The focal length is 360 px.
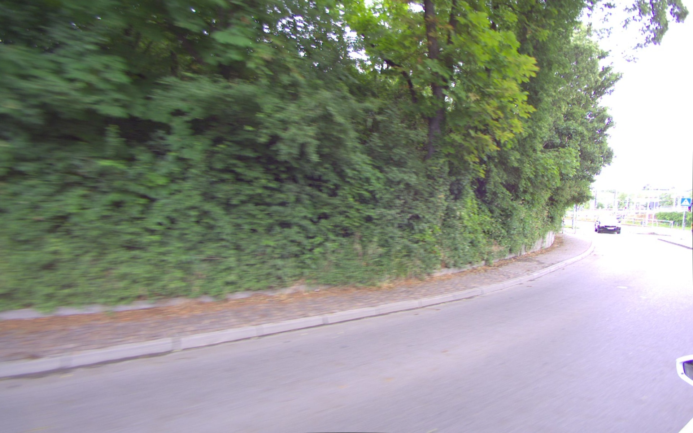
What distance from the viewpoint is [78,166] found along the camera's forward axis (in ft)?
15.0

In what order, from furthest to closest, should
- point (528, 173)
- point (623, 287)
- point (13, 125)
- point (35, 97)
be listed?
point (528, 173) → point (623, 287) → point (13, 125) → point (35, 97)

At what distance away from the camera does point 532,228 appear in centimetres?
1437

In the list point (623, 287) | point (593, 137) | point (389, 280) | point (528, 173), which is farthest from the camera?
point (593, 137)

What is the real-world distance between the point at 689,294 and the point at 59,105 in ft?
37.3

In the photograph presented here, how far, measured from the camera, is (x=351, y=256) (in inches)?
280

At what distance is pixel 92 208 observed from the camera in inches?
189

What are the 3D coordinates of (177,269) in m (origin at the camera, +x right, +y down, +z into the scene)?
(-2.56, 0.72, 5.29)

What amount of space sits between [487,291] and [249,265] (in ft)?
16.3

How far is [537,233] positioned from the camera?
50.4 feet

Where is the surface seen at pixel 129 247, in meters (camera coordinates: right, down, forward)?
(-3.27, 0.40, 5.29)

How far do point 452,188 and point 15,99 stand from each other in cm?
857

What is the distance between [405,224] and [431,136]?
2.20 m

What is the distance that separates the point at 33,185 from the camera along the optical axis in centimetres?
457

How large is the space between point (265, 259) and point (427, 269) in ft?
12.6

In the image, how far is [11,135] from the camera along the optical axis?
453 cm

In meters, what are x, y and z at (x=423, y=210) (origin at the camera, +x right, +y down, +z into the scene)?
(1.74, -0.20, 8.38)

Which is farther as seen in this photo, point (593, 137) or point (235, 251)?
point (593, 137)

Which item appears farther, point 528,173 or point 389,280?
point 528,173

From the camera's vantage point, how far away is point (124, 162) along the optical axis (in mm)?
5230

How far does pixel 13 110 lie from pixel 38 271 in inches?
73.8

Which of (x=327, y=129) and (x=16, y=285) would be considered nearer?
(x=16, y=285)

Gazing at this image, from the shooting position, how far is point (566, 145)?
1345 centimetres
